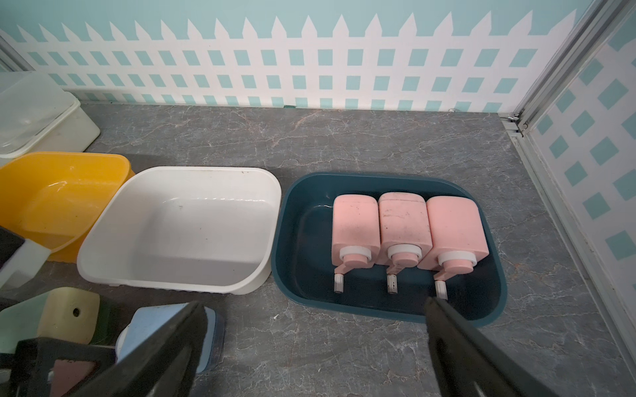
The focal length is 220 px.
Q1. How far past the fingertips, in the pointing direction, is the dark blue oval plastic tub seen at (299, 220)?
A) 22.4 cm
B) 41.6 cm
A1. A

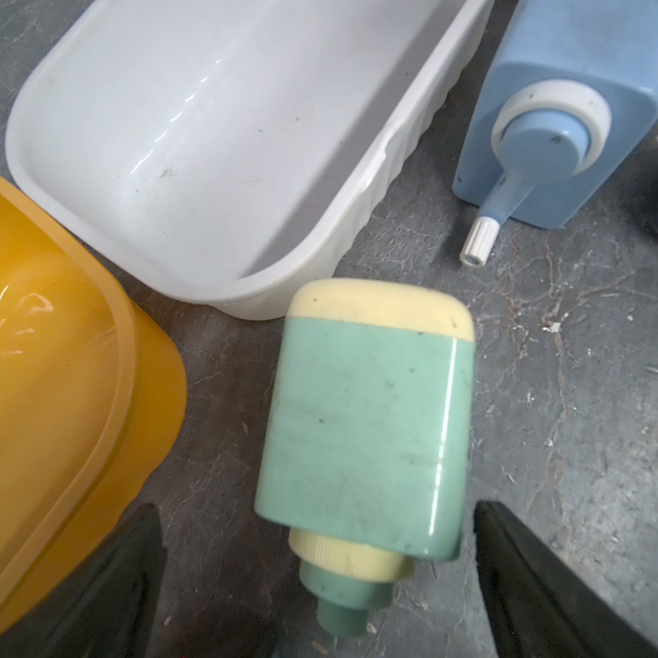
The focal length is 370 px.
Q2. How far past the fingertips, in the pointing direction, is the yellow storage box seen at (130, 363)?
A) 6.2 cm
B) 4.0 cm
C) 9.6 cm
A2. B

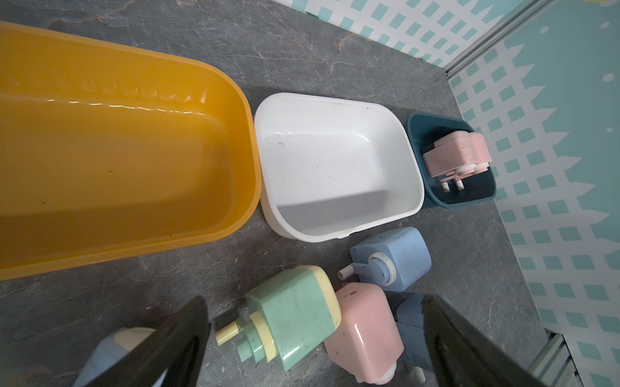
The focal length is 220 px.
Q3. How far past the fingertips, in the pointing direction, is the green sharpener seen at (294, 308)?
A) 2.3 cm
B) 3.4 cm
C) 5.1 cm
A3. C

